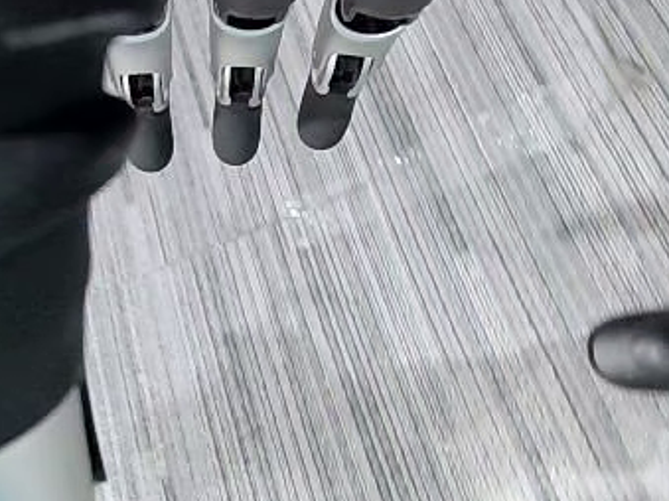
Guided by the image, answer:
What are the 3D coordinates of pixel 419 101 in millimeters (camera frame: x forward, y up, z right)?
(623, 152, 84)

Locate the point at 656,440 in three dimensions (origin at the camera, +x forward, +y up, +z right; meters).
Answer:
(0.553, -0.147, 0.247)

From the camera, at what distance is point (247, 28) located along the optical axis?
0.417 feet

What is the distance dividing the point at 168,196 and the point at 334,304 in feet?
0.759

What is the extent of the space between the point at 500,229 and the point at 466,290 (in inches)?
2.53

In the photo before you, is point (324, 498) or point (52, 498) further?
point (324, 498)

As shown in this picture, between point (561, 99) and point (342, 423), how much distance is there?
1.198ft

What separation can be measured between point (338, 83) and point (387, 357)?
473 millimetres

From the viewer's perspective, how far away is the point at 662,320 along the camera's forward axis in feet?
1.806

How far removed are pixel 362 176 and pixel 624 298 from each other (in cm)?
24.5

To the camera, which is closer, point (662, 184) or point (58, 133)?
point (58, 133)

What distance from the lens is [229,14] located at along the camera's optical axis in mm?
122

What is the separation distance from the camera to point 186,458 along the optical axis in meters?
0.633

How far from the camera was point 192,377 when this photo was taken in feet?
2.110

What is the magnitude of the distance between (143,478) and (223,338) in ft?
0.577

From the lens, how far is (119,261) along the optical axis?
683 millimetres

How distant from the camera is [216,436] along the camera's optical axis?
62.9 centimetres

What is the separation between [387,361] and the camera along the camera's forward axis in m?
0.602

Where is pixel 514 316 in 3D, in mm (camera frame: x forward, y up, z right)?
(584, -56, 154)

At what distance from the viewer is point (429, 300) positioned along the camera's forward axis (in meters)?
0.600

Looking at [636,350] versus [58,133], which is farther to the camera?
[636,350]
